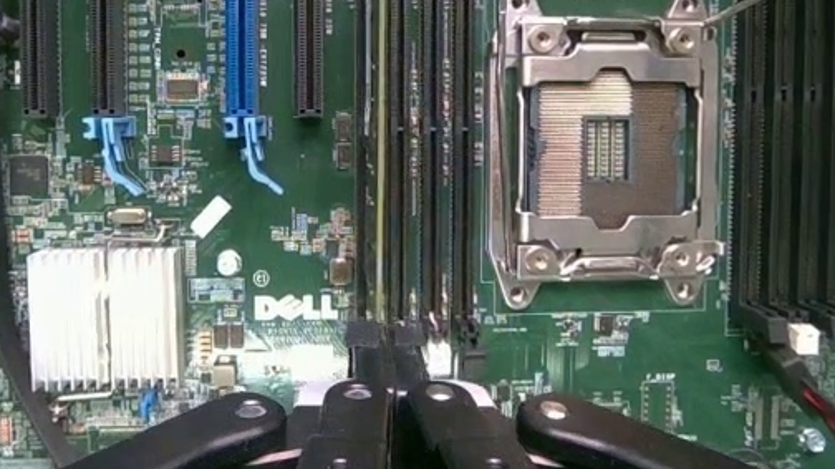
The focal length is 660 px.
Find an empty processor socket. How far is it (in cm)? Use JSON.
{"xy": [610, 145], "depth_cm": 20.9}
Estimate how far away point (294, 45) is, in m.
0.204
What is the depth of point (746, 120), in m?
0.209
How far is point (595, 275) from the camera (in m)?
0.208
